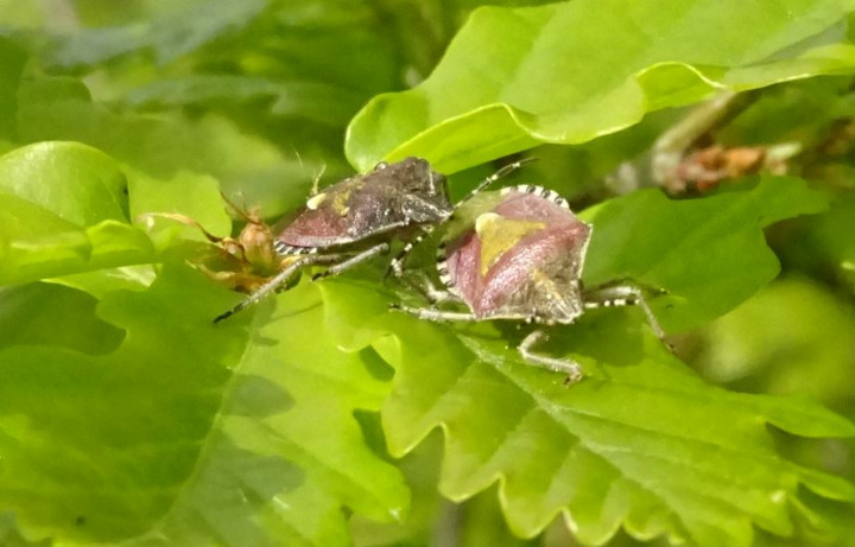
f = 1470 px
In camera coordinates, the lobed leaf near (696, 246) has a depth of 0.08 meters.
In camera coordinates, the mating insect pair near (472, 265) has a depth of 0.07 meters.
The point at (31, 355) lies at roughly 0.07 meters from the camera.
The point at (749, 436) is at a depth of 0.06 meters.
The camera sees the point at (695, 436) at a depth of 0.06 meters.
The distance from the camera to the point at (575, 26) comes out to 0.08 meters.
